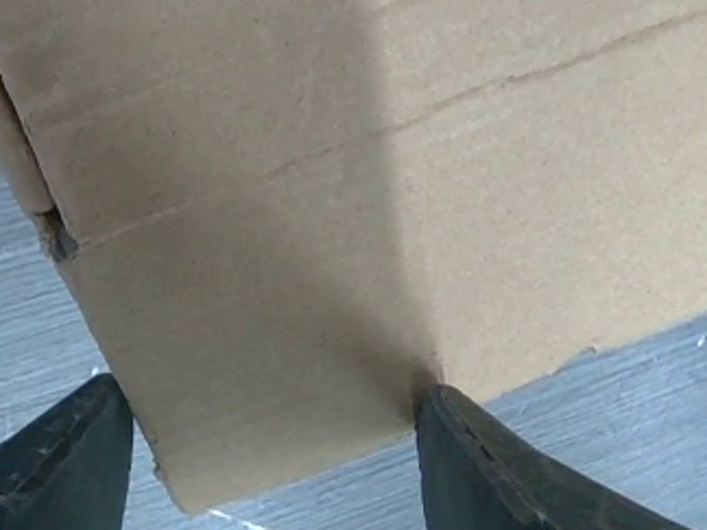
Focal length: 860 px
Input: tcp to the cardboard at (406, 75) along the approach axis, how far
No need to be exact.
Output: 2 cm
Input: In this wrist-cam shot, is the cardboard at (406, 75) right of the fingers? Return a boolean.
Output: true
